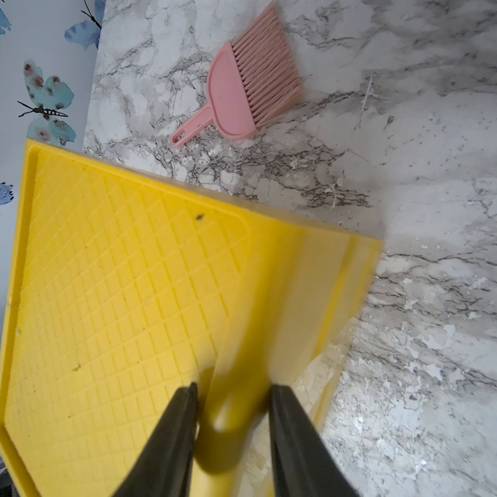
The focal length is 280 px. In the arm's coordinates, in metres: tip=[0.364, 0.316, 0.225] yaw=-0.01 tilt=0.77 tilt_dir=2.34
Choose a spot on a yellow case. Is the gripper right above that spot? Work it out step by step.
Yellow case: pixel (172, 283)
Going straight down, the gripper lands at: (227, 405)
Gap right in the picture ≈ -0.018 m
Gap up in the picture ≈ 0.038 m
Picture right, in the arm's axes = (cos(yaw), sin(yaw)) = (cos(-0.01), sin(-0.01)) = (1.000, -0.010)
Picture up, in the arm's axes = (-sin(yaw), cos(yaw)) = (0.010, 1.000)
Move = gap right × picture right + gap up × picture up = -0.018 × (1.000, -0.010) + 0.038 × (0.010, 1.000) = (-0.018, 0.038) m
Target = tip + move = (0.364, 0.316) + (-0.018, 0.038) = (0.346, 0.354) m
Distance to move = √((-0.018)² + 0.038²) = 0.042 m
Lined up (within 0.02 m)? 0.042 ≥ 0.02, so no
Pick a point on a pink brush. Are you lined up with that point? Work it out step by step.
Pink brush: pixel (253, 78)
Going straight down, the gripper lands at: (227, 405)
Gap right in the picture ≈ -0.101 m, after correcting for the viewing angle (in raw pixels, the point is right of the landing spot)
Gap up in the picture ≈ 0.250 m
Picture right, in the arm's axes = (cos(yaw), sin(yaw)) = (cos(-0.01), sin(-0.01)) = (1.000, -0.010)
Picture up, in the arm's axes = (-sin(yaw), cos(yaw)) = (0.010, 1.000)
Move = gap right × picture right + gap up × picture up = -0.101 × (1.000, -0.010) + 0.250 × (0.010, 1.000) = (-0.099, 0.251) m
Target = tip + move = (0.364, 0.316) + (-0.099, 0.251) = (0.265, 0.567) m
Distance to move = √((-0.099)² + 0.251²) = 0.270 m
Lined up (within 0.02 m)? 0.270 ≥ 0.02, so no
